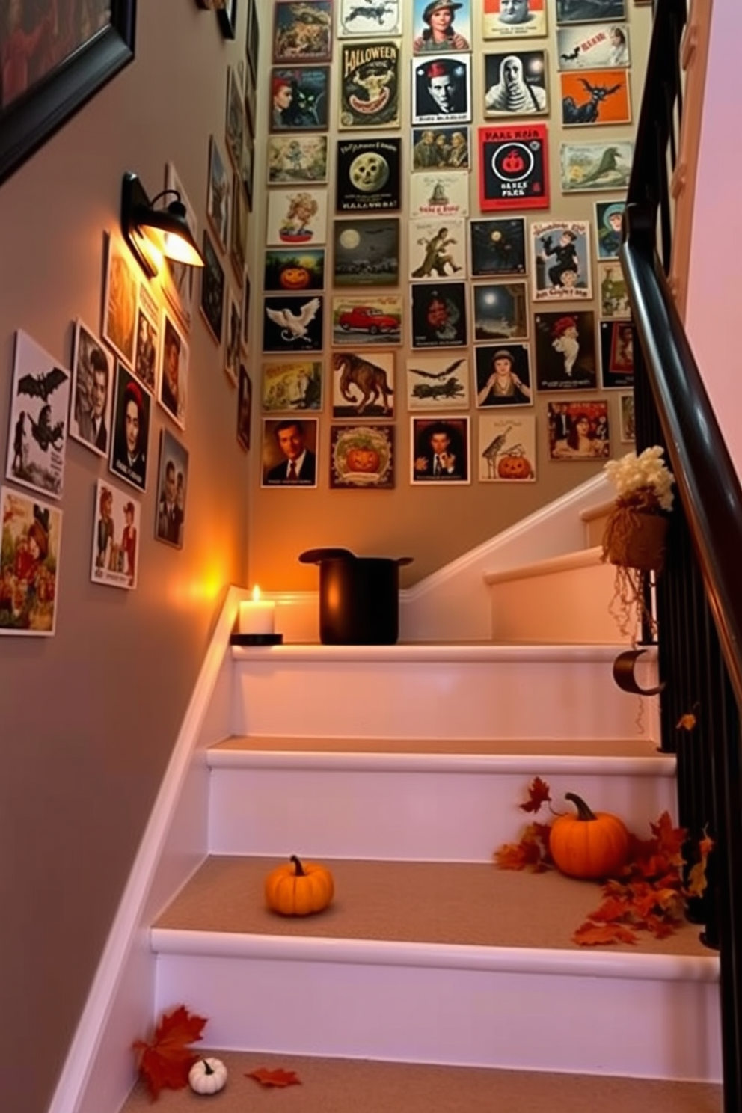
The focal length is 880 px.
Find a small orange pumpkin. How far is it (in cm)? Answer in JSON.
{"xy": [589, 841], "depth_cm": 154.5}
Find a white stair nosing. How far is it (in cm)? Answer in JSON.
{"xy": [435, 954], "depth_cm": 137.7}
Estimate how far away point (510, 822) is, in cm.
166.9
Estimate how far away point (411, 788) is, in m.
1.686
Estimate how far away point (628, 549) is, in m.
1.553
